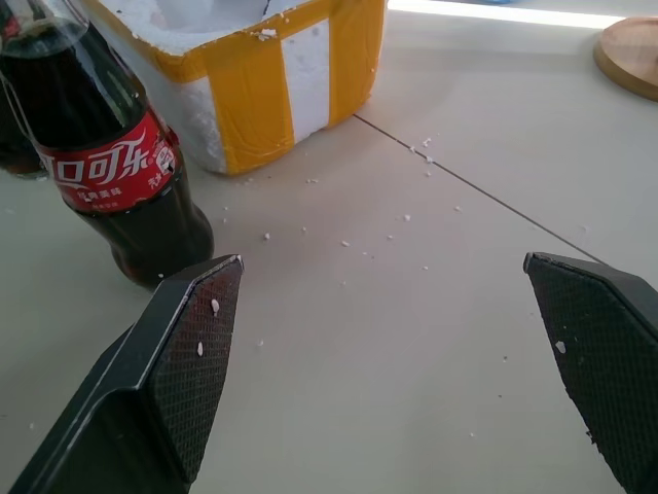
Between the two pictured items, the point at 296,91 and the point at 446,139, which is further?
the point at 446,139

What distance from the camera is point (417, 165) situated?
311 millimetres

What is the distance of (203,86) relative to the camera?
0.22 m

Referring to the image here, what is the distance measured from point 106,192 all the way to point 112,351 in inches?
5.09

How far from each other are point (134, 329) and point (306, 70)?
23.7 cm

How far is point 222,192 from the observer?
29.0 cm

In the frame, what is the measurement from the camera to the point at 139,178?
0.17 m

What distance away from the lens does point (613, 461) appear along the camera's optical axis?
68 millimetres

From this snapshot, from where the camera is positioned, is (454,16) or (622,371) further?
(454,16)

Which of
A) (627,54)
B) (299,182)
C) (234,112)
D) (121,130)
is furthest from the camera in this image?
(627,54)

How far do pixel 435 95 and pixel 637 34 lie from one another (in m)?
0.24

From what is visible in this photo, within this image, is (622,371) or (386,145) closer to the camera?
(622,371)

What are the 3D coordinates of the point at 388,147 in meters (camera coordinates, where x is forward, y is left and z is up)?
(0.321, -0.050, 0.078)

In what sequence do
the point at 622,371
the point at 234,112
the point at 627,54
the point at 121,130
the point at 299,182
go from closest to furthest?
the point at 622,371
the point at 121,130
the point at 234,112
the point at 299,182
the point at 627,54

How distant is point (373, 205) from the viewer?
288mm

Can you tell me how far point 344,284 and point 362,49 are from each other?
170 mm

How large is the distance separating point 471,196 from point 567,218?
0.07 meters

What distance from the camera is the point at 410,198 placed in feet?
0.96

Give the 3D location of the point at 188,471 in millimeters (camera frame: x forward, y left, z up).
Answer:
(67, 23, -37)

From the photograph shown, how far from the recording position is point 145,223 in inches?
7.59

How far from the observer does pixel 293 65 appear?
0.25m

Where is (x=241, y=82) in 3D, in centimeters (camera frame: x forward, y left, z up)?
(23.5, 4.9, 9.5)

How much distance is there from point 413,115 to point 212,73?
187 mm
